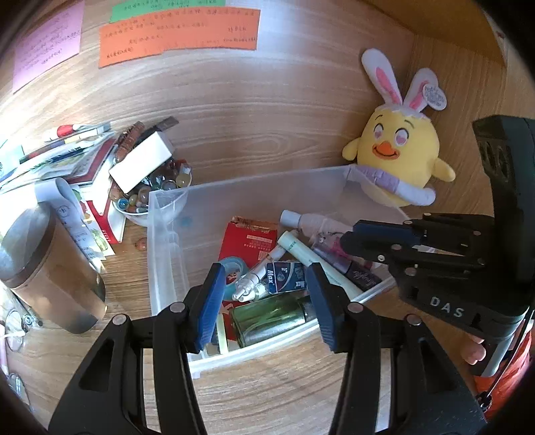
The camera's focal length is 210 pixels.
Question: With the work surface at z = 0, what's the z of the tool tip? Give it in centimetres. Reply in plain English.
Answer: To bring its tips level with the work surface, the hand must descend 7.8 centimeters.

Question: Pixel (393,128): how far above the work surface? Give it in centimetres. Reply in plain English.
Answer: Measured up from the work surface, pixel (393,128) is at 13.6 centimeters.

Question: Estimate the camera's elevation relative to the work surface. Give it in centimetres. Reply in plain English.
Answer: The camera is 19.4 centimeters above the work surface.

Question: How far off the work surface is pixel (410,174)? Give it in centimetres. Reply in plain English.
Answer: Relative to the work surface, the height of pixel (410,174) is 8.8 centimeters.

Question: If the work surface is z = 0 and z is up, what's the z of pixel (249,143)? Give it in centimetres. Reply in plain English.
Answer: Measured up from the work surface, pixel (249,143) is at 6.5 centimeters.

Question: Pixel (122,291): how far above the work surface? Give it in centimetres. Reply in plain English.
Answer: Pixel (122,291) is 0.0 centimeters above the work surface.

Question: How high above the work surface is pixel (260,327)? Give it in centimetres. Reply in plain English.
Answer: Relative to the work surface, the height of pixel (260,327) is 4.0 centimeters.

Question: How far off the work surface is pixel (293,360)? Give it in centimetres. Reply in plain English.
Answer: Pixel (293,360) is 0.0 centimeters above the work surface.

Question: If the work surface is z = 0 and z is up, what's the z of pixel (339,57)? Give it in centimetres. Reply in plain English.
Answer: Measured up from the work surface, pixel (339,57) is at 22.1 centimeters.

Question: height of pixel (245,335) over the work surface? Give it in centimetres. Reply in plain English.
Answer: Relative to the work surface, the height of pixel (245,335) is 4.0 centimeters.

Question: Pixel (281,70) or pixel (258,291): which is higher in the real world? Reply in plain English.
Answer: The one that's higher is pixel (281,70).

